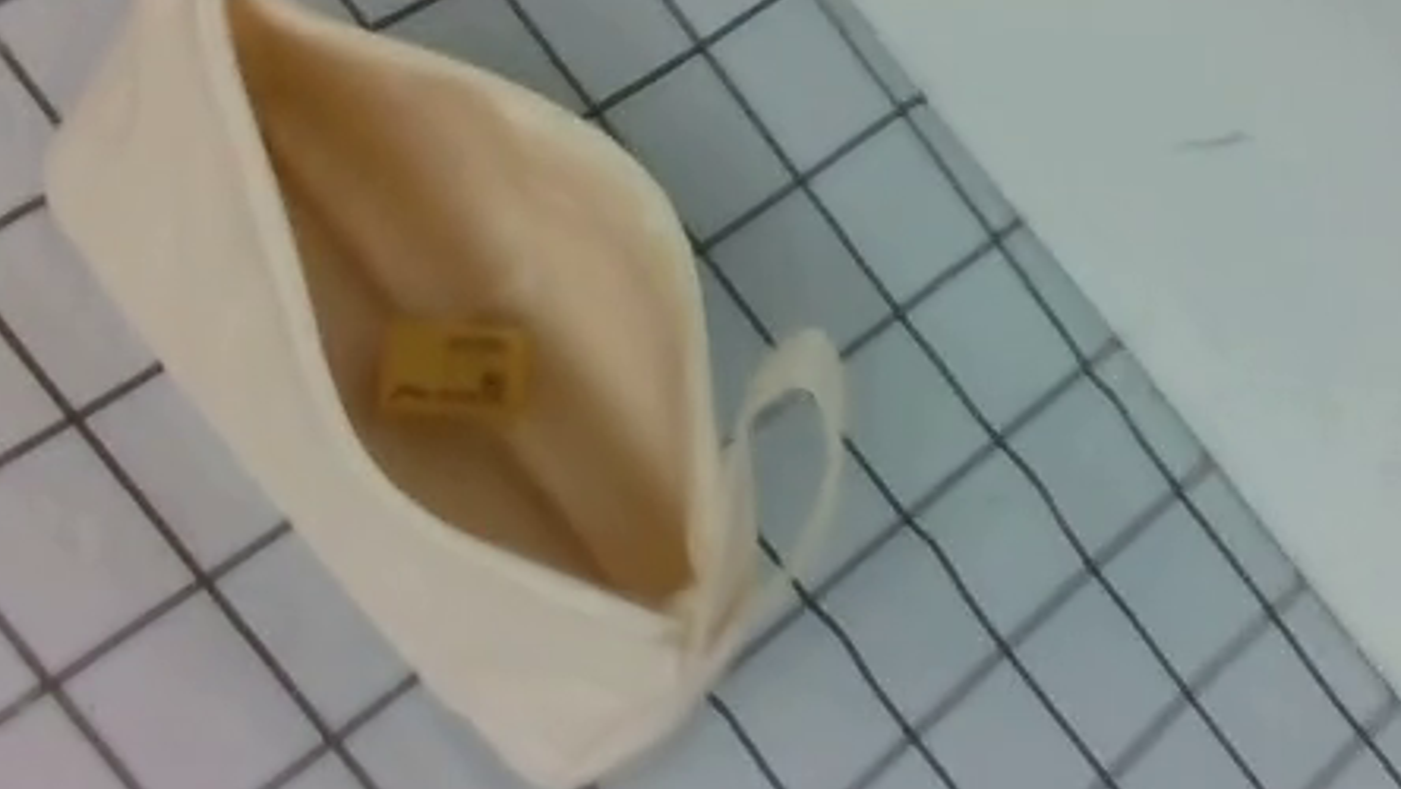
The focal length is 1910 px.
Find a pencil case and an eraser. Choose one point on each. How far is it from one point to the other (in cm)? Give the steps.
Pencil case: at (547, 626), depth ≈ 38.7 cm
Eraser: at (455, 373), depth ≈ 46.8 cm
Gap in the image plane ≈ 6.4 cm
Depth gap = 46.8 - 38.7 = 8.1 cm
Straight-line distance = √(gap in the image plane² + depth gap²) = √(6.4² + 8.1²) = 10.3 cm
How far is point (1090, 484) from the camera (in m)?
0.575
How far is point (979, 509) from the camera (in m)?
0.556
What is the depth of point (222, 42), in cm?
37.2
